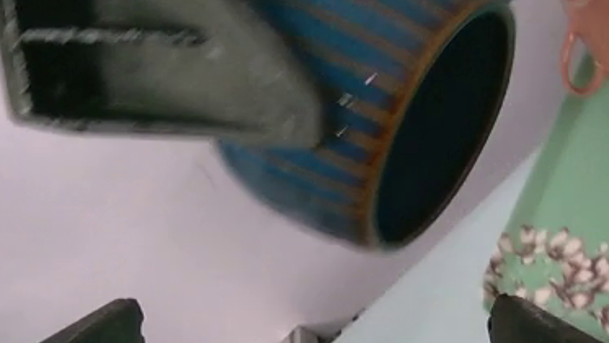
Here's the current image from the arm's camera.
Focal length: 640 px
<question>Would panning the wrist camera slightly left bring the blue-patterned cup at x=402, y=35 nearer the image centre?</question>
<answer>no</answer>
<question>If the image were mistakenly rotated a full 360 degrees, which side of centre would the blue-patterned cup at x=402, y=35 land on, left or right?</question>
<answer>right</answer>
